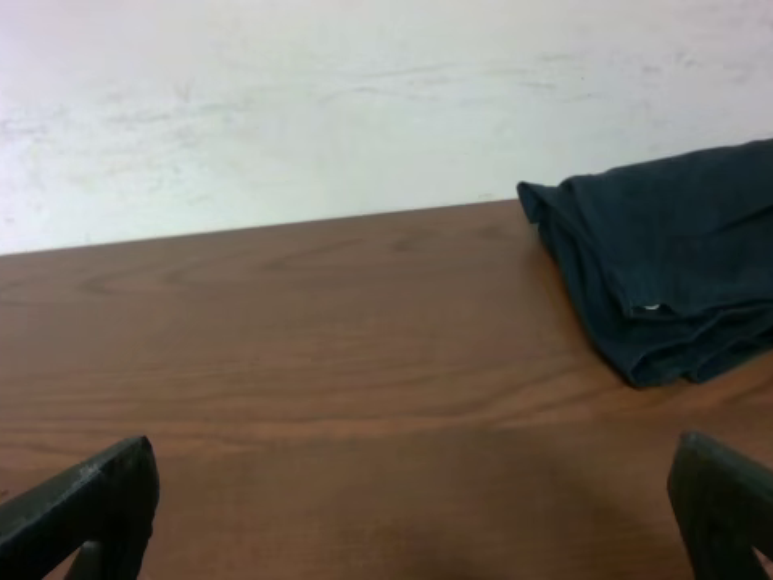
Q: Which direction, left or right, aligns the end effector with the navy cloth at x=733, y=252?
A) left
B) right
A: B
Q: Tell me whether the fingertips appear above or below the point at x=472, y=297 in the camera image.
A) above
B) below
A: B
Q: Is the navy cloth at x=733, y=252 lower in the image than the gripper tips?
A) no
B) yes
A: A
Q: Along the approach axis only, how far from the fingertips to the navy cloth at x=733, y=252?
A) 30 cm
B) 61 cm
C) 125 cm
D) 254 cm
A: A
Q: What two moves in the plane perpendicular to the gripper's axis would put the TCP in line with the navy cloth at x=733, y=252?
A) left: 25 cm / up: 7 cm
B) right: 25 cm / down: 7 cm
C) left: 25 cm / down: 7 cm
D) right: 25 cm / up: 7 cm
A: B
